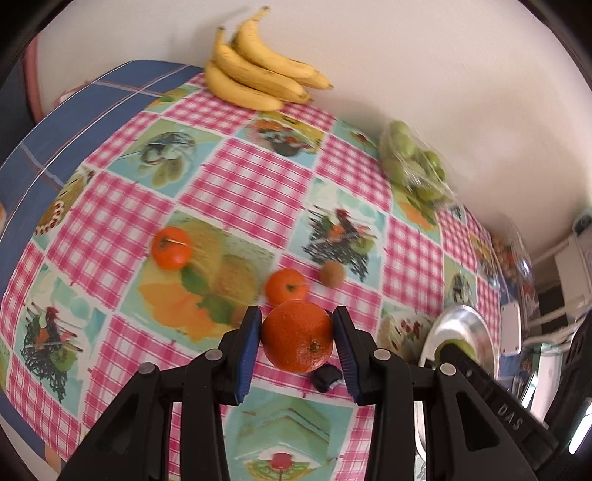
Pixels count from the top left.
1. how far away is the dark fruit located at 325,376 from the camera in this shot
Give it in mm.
Approximately 173mm
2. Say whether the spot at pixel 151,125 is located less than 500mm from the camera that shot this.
Yes
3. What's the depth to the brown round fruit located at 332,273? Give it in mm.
Approximately 216mm
